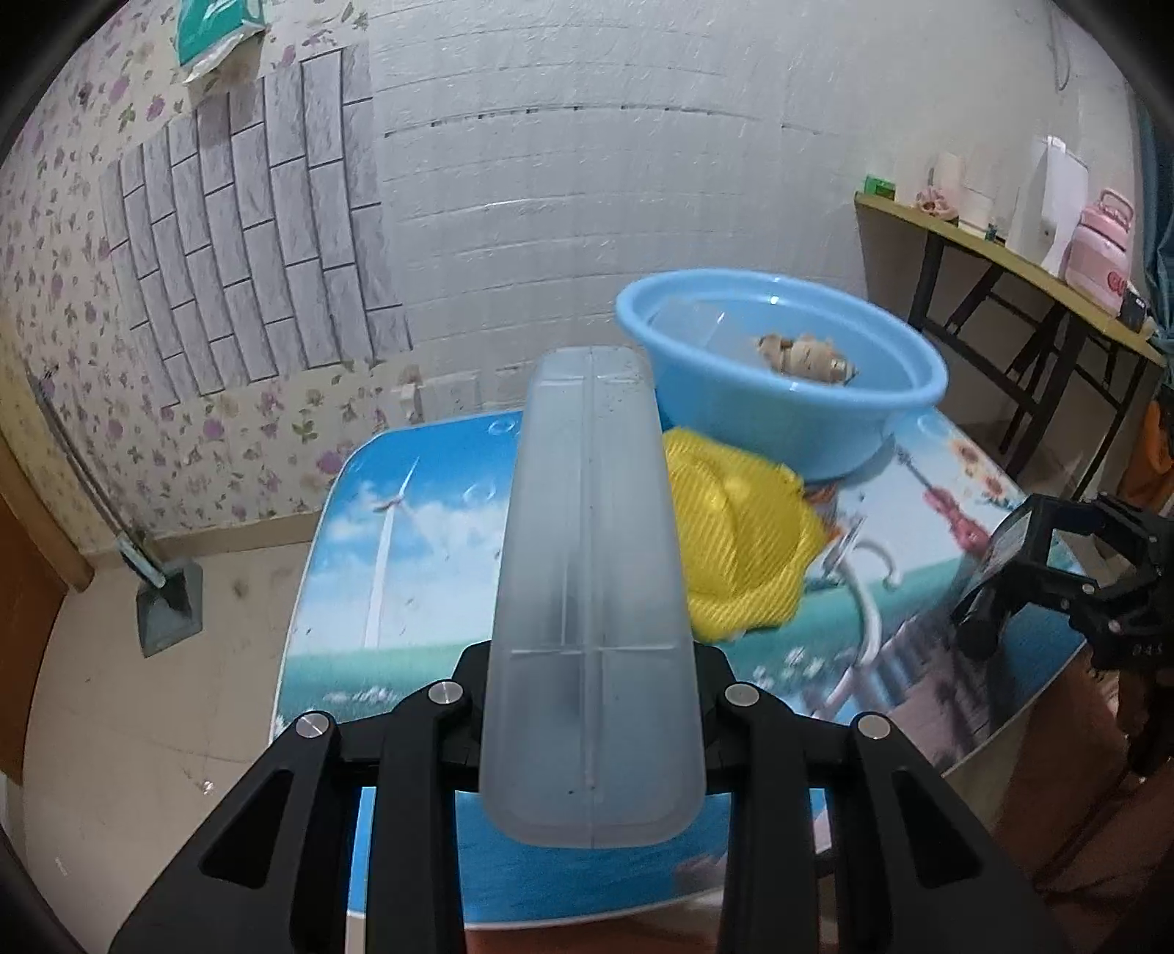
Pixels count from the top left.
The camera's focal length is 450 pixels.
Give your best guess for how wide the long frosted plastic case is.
~36 millimetres
